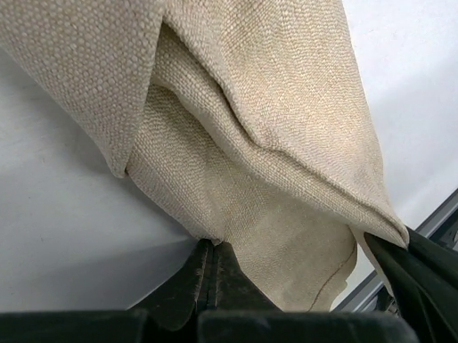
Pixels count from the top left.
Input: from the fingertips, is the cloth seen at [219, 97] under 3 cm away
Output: No
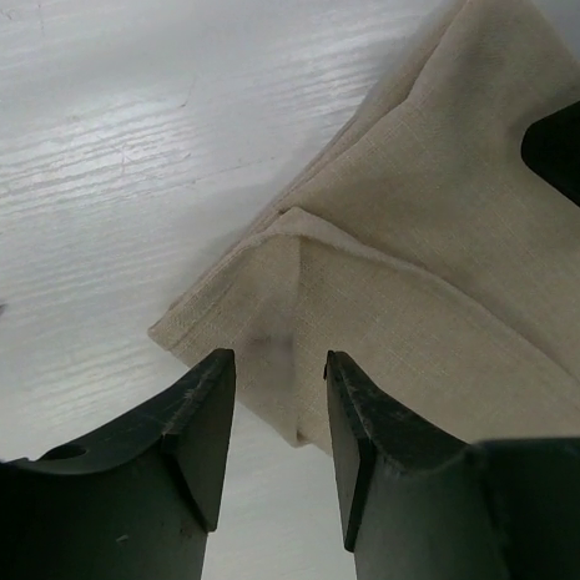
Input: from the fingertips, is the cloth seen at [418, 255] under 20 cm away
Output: Yes
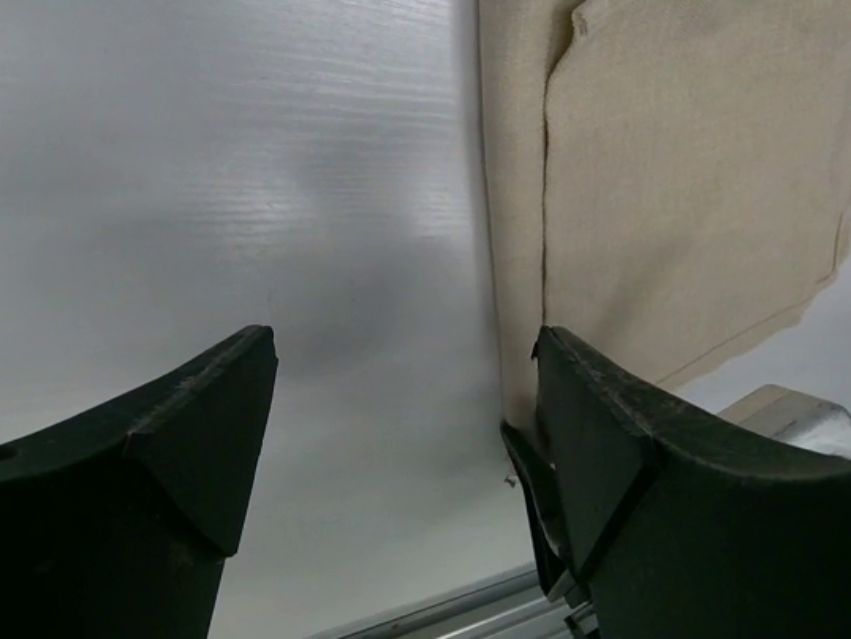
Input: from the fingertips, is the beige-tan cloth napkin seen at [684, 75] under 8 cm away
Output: No
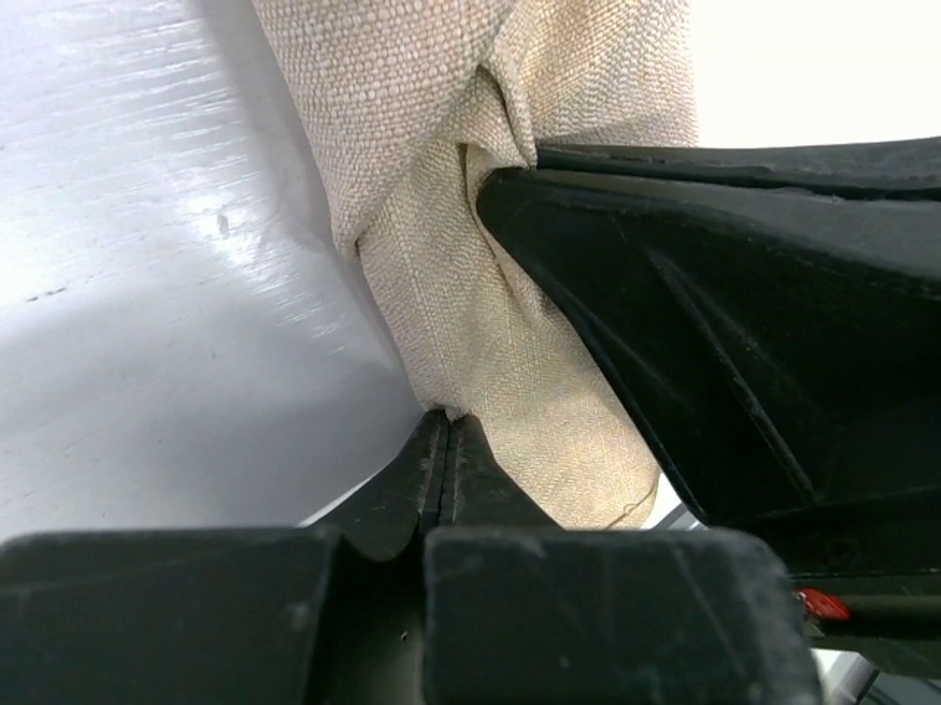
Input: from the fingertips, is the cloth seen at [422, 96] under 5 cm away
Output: No
